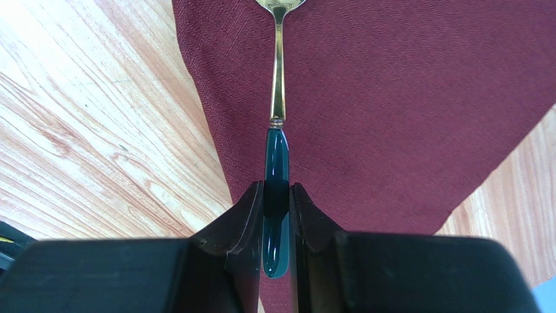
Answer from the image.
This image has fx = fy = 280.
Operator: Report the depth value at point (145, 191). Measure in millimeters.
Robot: Point (145, 191) sits about 173 millimeters away.
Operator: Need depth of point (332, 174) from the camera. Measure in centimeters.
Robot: Around 20.2 centimeters.
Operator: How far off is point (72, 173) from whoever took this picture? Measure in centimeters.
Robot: Maybe 15.7 centimeters.
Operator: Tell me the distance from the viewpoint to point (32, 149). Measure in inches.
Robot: Depth: 5.7 inches.
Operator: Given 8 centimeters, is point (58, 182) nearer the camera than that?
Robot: nope
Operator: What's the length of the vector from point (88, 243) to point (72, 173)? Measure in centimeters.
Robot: About 15.3 centimeters.
